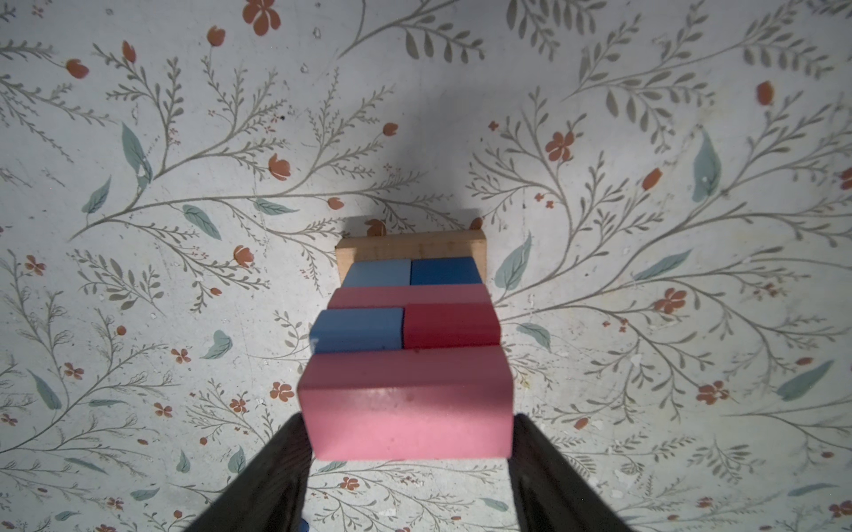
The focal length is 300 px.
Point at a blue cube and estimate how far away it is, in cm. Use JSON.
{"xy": [347, 329], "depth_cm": 9.6}
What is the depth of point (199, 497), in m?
0.25
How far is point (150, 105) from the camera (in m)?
0.14
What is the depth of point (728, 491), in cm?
21.9
